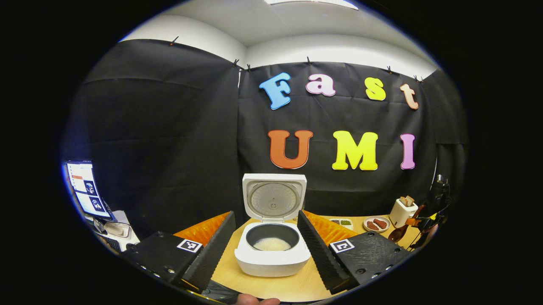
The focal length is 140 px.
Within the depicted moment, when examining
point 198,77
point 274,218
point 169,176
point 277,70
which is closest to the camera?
point 274,218

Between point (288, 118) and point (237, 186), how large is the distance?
667mm

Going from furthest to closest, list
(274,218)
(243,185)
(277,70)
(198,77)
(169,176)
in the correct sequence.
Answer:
(277,70)
(198,77)
(169,176)
(274,218)
(243,185)

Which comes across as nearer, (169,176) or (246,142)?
(169,176)

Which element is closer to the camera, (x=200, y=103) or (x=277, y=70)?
(x=200, y=103)

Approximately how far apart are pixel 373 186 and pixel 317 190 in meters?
0.407

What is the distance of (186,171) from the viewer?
674 millimetres

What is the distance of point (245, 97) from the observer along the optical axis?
0.990 m

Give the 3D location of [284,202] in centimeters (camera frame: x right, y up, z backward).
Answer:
(5.0, -20.8, -46.8)

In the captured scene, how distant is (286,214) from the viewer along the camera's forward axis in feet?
1.588

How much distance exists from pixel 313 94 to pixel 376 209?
105.1cm

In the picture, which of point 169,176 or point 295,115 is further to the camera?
point 295,115

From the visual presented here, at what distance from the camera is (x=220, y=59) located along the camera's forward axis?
0.769 meters

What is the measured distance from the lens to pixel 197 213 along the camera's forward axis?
69.7 cm

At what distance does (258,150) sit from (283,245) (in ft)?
2.334

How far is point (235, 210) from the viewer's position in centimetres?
92.6

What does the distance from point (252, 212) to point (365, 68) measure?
4.356 ft

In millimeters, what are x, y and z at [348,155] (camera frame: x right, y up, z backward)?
(500, -18, -765)

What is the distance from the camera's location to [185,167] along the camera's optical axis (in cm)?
66.9

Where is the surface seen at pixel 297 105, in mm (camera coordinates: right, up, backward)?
(188, 376, -884)

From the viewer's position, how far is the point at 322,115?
832 millimetres

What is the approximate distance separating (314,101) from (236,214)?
3.638ft

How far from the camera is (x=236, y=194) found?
3.111 ft
